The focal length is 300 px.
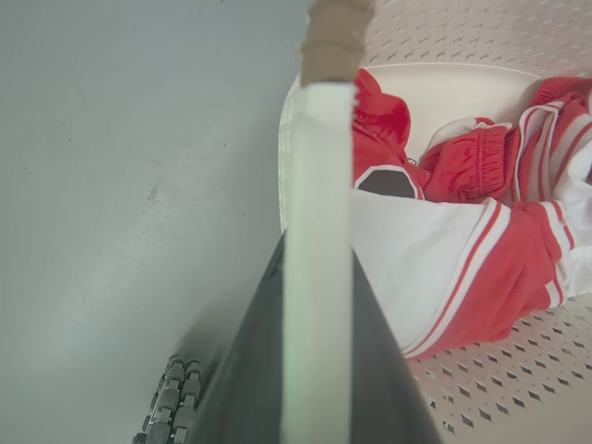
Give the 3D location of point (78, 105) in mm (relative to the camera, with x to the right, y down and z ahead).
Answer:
(-280, -150, 399)

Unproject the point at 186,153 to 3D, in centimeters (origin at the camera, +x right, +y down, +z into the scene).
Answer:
(-15.0, -9.5, 42.5)

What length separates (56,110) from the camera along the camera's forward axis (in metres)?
0.397

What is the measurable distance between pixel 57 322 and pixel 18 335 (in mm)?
53

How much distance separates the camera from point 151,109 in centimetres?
41.0

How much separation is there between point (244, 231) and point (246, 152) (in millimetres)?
114

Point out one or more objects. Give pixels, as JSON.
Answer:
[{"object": "white side handle", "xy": [317, 184]}]

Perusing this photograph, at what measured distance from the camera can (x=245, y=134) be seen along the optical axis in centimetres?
42.5

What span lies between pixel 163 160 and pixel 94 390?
34.3 centimetres

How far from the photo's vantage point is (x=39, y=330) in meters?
0.430

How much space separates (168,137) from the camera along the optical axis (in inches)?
16.50

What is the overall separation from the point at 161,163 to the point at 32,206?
174mm

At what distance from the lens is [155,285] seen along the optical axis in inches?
17.45

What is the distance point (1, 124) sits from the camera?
39.1cm

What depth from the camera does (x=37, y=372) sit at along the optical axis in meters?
0.436
